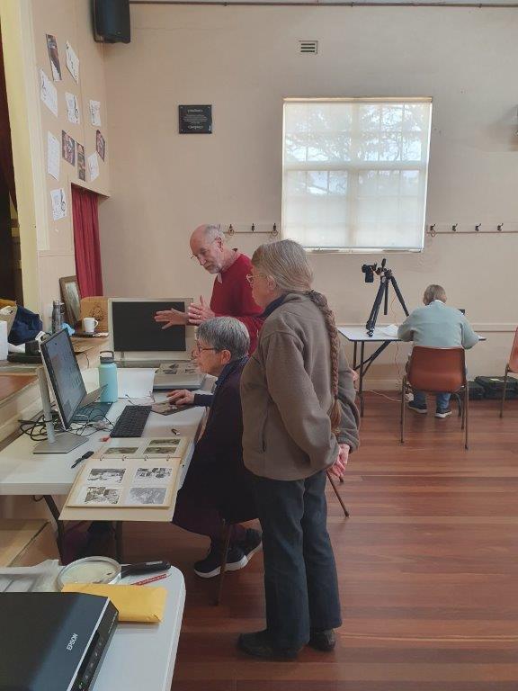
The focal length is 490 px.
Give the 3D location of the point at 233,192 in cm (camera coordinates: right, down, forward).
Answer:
(-25, -147, 469)

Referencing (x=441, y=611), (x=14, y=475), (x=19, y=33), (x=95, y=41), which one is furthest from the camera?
(x=95, y=41)

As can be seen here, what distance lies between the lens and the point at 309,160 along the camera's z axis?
4.70 metres

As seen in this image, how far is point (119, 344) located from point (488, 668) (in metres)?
2.20

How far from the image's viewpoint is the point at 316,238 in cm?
481

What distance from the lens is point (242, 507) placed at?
197 centimetres

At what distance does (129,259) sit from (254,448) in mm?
3633

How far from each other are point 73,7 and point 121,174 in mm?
1328

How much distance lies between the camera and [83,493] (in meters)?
1.41

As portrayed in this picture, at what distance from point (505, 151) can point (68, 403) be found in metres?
4.69

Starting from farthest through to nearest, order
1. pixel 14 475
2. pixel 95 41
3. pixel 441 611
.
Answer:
pixel 95 41, pixel 441 611, pixel 14 475

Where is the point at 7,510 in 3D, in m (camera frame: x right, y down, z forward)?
(-1.03, 0.67, 1.99)

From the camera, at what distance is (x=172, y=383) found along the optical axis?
2420 millimetres

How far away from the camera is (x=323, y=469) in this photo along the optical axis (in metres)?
1.54

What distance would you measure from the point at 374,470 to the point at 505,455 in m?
1.03

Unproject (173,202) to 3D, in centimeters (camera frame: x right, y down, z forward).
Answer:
(-82, -137, 468)

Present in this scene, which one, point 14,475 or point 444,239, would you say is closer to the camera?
point 14,475

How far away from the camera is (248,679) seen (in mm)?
1646

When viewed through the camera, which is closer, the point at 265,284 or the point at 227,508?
the point at 265,284

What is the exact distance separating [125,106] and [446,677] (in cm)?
476

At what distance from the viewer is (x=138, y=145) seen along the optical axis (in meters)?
4.57

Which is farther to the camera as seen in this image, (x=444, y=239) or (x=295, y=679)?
(x=444, y=239)

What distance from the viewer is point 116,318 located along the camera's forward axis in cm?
268
